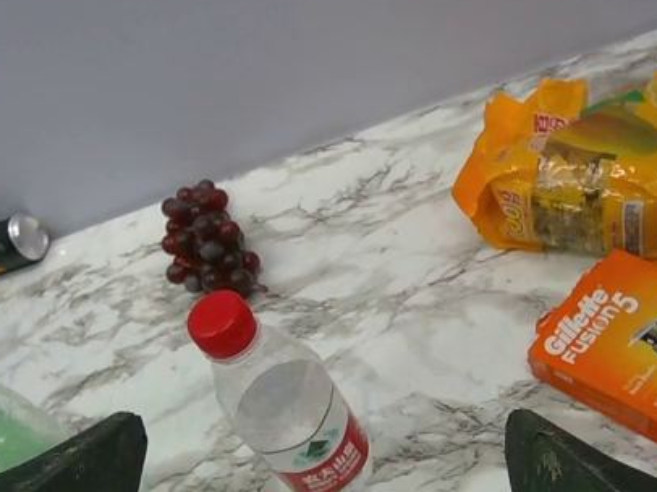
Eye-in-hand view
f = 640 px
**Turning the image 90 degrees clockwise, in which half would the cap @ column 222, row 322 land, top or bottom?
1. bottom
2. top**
2

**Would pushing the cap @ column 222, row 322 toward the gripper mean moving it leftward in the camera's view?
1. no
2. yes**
1

